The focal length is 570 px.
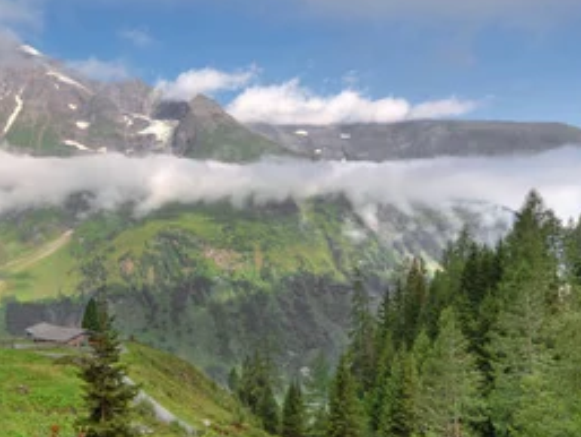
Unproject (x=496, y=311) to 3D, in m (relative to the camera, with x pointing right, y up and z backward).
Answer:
(25.44, -12.35, -84.69)

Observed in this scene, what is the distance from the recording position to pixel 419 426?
69368mm

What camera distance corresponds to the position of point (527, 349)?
6317 centimetres

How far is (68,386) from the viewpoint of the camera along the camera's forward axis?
45.9 metres

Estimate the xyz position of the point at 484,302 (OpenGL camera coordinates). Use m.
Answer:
(24.62, -11.45, -86.55)

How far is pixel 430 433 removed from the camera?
2222 inches

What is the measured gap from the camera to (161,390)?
211 ft

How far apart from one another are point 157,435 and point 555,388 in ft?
92.5

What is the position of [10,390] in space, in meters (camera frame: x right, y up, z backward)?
(-21.55, -13.33, -40.28)

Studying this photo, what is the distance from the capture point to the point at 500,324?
70.6 m

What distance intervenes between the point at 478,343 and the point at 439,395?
2248 cm

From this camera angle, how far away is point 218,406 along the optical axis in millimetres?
76532

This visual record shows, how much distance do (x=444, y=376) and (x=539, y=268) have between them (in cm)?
2357

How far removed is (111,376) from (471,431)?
176ft

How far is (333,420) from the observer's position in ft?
274

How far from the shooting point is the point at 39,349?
72982mm

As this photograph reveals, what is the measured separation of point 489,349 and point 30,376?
164ft
